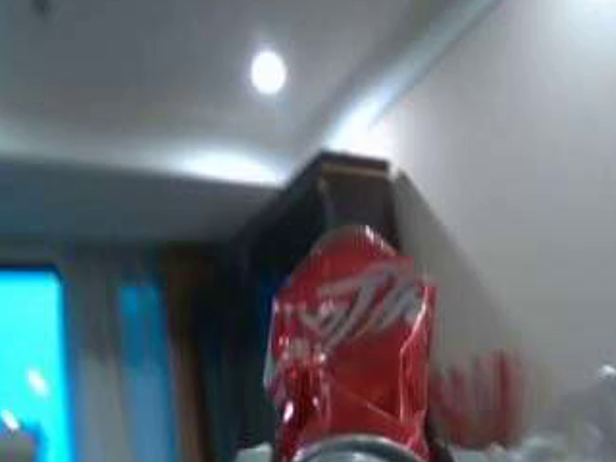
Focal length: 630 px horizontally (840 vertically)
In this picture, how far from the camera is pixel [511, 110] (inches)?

95 in

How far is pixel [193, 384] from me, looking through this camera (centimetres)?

358 cm

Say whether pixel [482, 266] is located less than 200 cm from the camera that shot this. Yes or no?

no

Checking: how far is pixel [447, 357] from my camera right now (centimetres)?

263 cm

